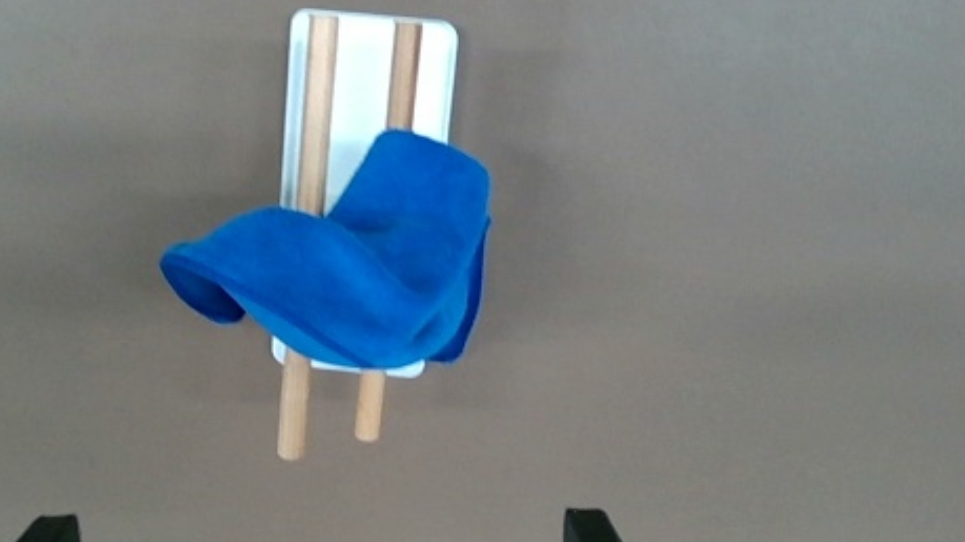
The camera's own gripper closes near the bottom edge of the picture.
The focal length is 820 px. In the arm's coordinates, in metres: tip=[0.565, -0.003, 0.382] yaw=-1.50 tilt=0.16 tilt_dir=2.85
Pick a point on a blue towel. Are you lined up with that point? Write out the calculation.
Blue towel: at (368, 284)
Going straight down, the gripper lands at: (384, 231)
Gap right in the image ≈ -0.006 m
Gap up in the image ≈ -0.018 m
Image right, in the arm's axes = (cos(yaw), sin(yaw)) = (cos(-1.50), sin(-1.50)) = (0.071, -0.997)
Image up, in the arm's axes = (-sin(yaw), cos(yaw)) = (0.997, 0.071)
Move = gap right × image right + gap up × image up = -0.006 × (0.071, -0.997) + (-0.018) × (0.997, 0.071) = (-0.018, 0.005) m
Target = tip + move = (0.565, -0.003) + (-0.018, 0.005) = (0.547, 0.002) m
Length of the move = √((-0.018)² + 0.005²) = 0.019 m
Lined up (within 0.02 m)? 0.019 < 0.02, so yes
